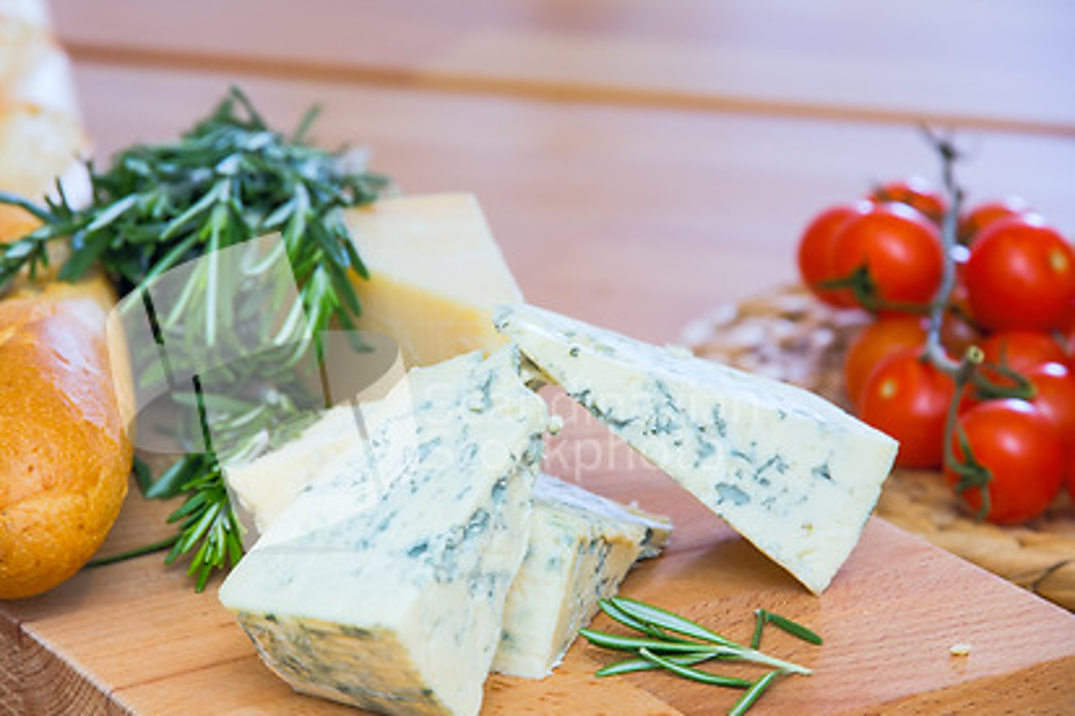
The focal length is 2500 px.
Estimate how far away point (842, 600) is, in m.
0.631
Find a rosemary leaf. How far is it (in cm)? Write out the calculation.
Pixel: (649, 665)
Endpoints: (597, 673), (717, 654)
Size in the image = sqrt((717 - 597)^2 + (673 - 654)^2) = 121 px
Real size: about 2.9 cm
Distance = focal length * real size / size in the image = 2500 * 2.9 / 121 = 59.9 cm
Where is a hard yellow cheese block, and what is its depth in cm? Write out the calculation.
Pixel: (430, 274)
Endpoints: (391, 199), (469, 350)
Size in the image = sqrt((469 - 391)^2 + (350 - 199)^2) = 170 px
Real size: about 4.7 cm
Distance = focal length * real size / size in the image = 2500 * 4.7 / 170 = 69.1 cm
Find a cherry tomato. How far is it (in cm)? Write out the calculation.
Pixel: (909, 407)
Endpoints: (894, 355), (927, 464)
Size in the image = sqrt((927 - 894)^2 + (464 - 355)^2) = 114 px
Real size: about 3.4 cm
Distance = focal length * real size / size in the image = 2500 * 3.4 / 114 = 74.6 cm
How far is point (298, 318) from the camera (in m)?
0.685
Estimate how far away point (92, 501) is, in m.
0.621
